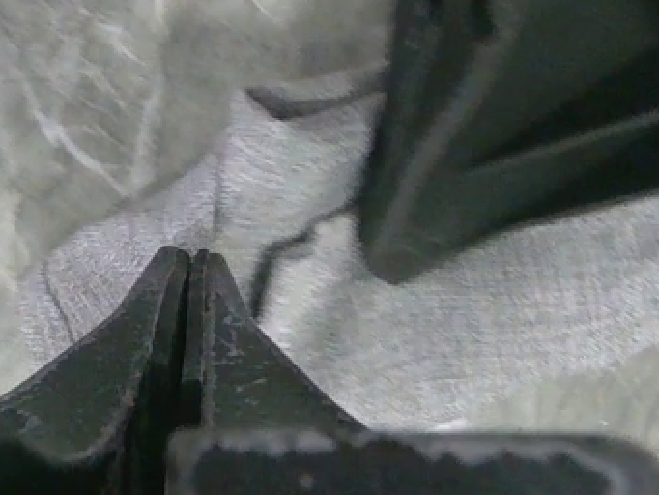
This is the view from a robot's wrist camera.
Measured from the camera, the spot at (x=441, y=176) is 15.5 centimetres away.
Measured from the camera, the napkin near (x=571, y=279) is 20.7 centimetres away.
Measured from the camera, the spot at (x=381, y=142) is 16.0 centimetres away.
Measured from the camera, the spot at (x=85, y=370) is 8.9 centimetres away.
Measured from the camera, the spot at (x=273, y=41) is 18.3 centimetres away.
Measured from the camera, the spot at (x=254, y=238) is 17.8 centimetres away.
